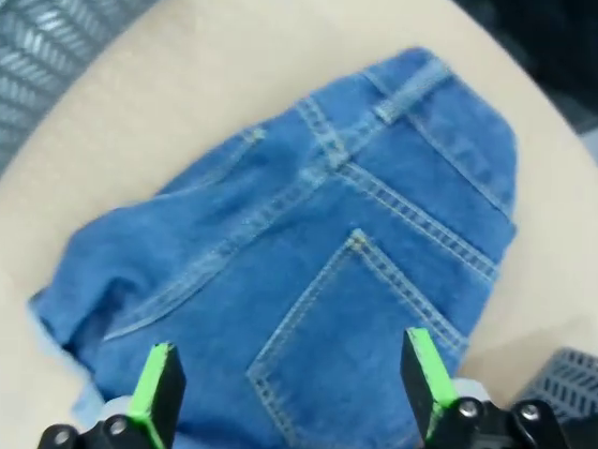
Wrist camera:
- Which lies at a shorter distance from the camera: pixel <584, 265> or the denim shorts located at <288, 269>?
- The denim shorts located at <288, 269>, I think.
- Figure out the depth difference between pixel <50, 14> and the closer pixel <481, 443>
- Pixel <50, 14> is farther by 100 mm.
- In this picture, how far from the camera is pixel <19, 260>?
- Its depth is about 258 mm.
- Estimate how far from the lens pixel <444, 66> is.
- Looks like 213 mm.
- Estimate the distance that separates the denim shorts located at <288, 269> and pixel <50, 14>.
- They're about 221 mm apart.
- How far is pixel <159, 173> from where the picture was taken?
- Its depth is about 264 mm.
